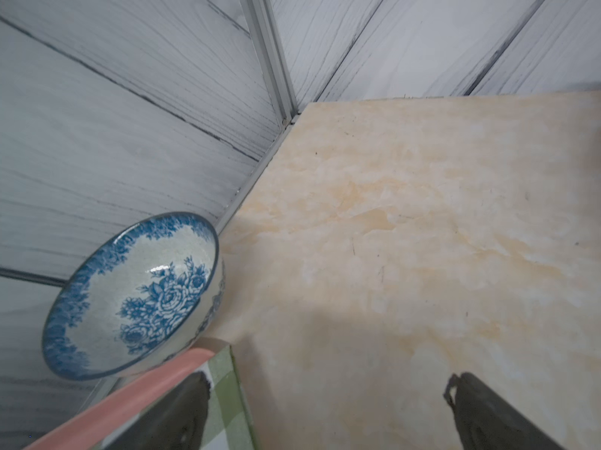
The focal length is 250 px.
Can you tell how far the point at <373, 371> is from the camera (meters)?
Looks like 0.164 m.
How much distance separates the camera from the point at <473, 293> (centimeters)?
It's about 17.4 cm away.
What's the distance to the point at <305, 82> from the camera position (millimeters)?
It's about 470 mm away.
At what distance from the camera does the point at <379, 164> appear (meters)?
It's 0.287 m away.
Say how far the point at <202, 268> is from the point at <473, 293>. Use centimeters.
Around 22.2 cm, point to point.
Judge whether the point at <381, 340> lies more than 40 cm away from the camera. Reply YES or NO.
NO
